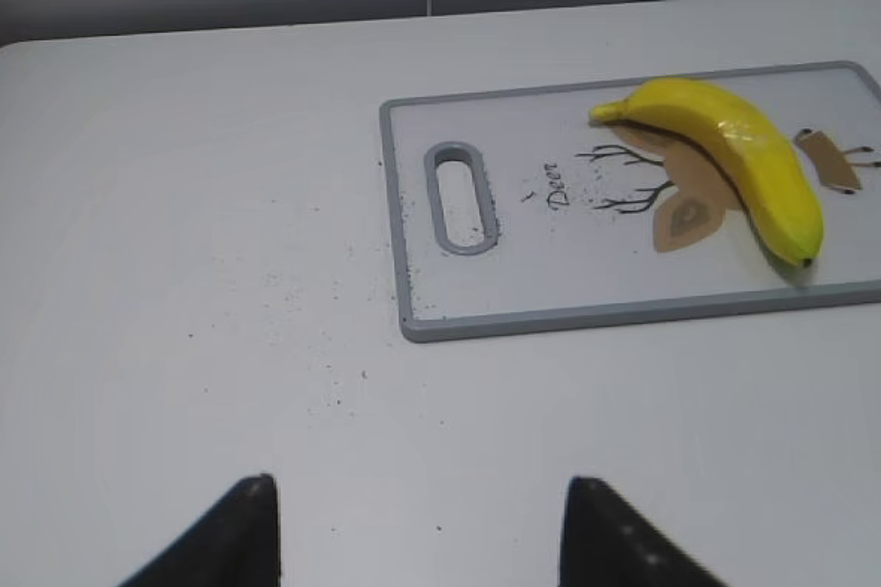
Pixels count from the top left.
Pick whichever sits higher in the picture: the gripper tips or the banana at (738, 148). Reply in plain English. In the picture, the banana at (738, 148) appears higher than the gripper tips.
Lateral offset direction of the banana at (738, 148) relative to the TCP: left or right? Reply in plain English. I'd say right.
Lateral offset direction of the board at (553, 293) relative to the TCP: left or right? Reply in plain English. I'd say right.
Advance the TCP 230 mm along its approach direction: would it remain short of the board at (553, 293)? Yes.
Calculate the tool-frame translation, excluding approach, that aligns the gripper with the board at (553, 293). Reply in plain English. Move 82 mm right and 53 mm down.
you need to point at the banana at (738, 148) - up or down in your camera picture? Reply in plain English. Nudge it up.
